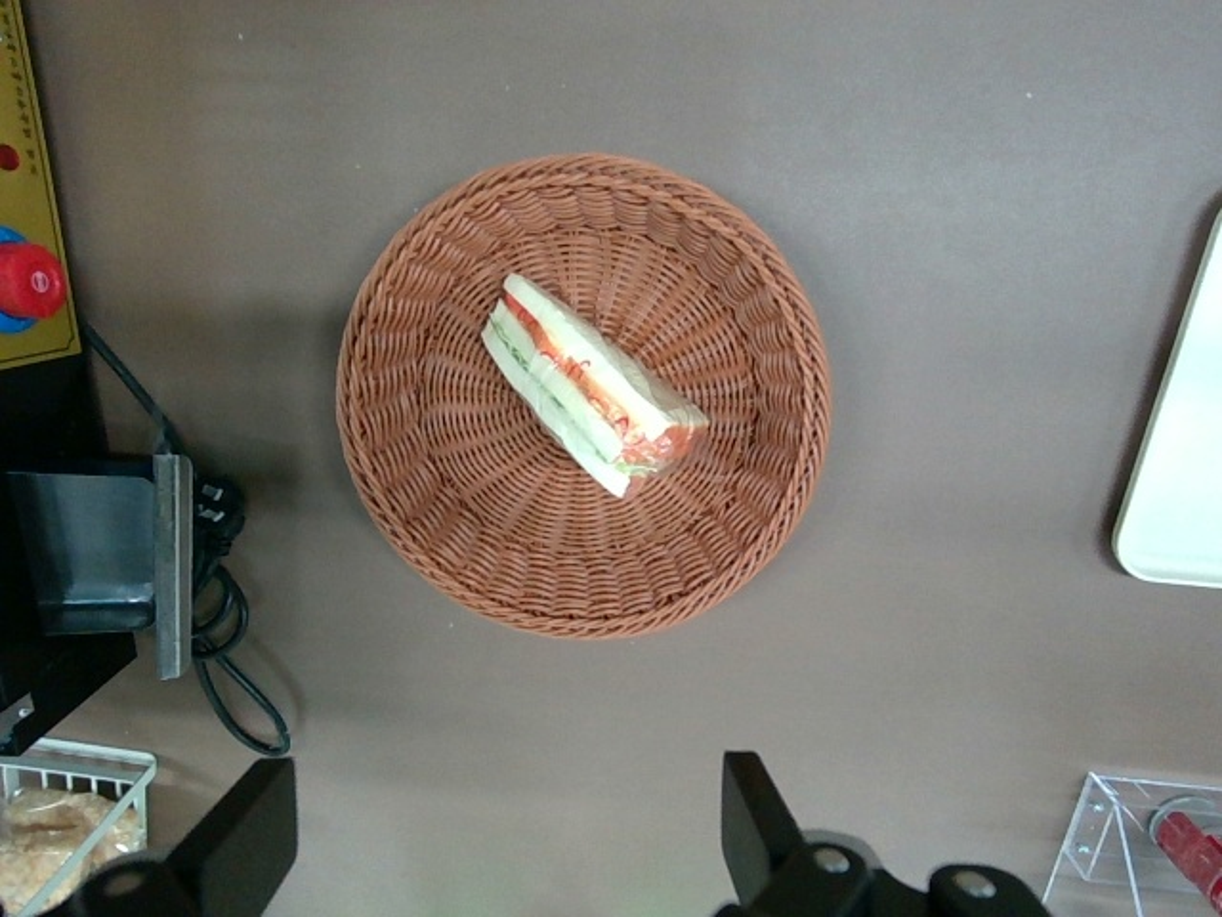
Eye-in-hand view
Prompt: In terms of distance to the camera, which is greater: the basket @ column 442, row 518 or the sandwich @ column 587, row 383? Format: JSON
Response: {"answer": "basket"}

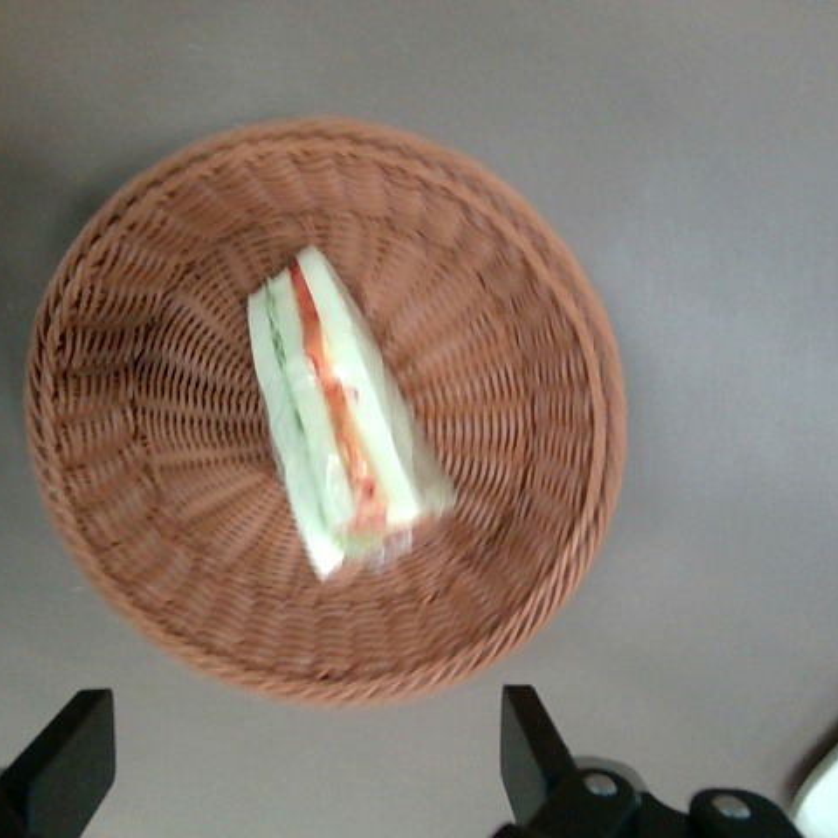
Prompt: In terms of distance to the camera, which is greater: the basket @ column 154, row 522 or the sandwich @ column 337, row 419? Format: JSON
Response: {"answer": "basket"}

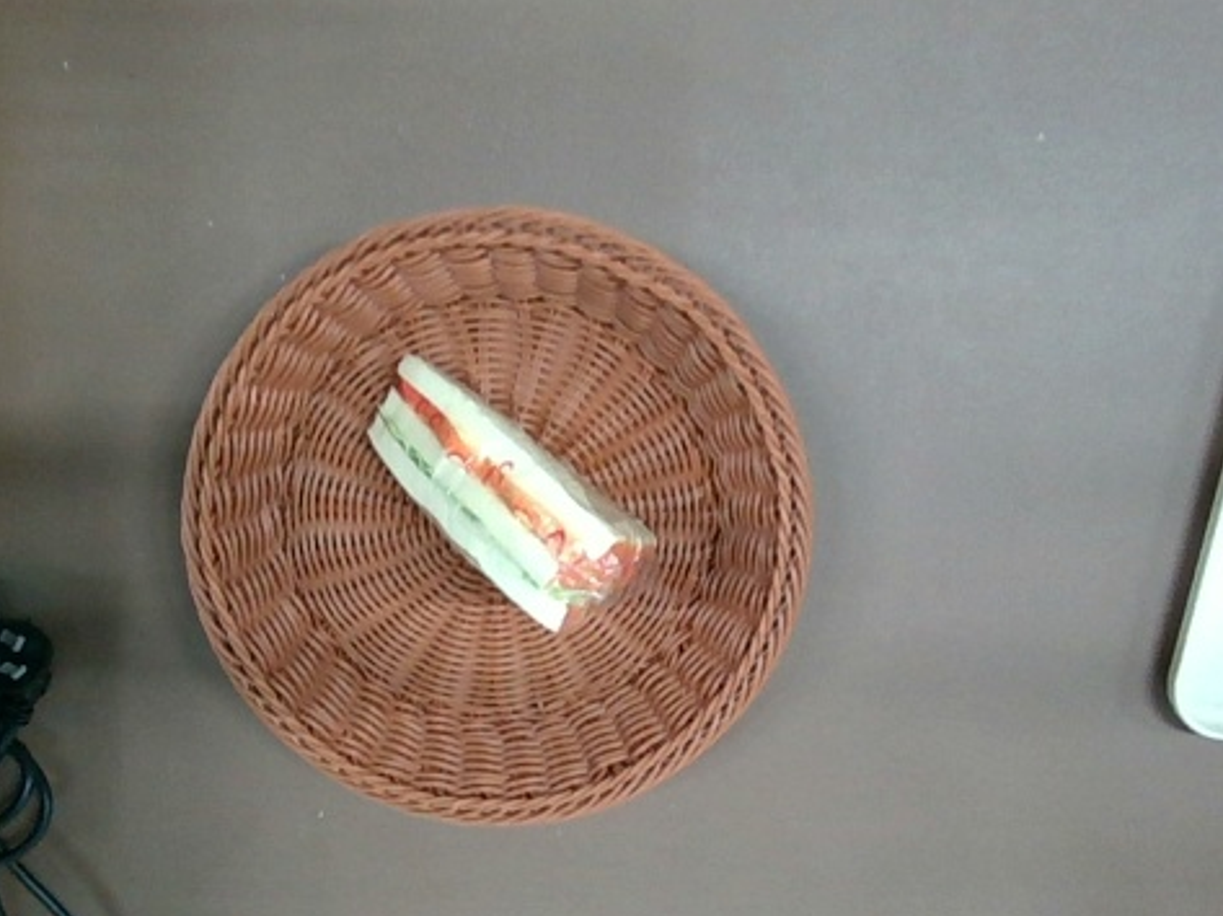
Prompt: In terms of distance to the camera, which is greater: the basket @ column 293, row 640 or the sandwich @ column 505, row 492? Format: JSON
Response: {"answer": "basket"}

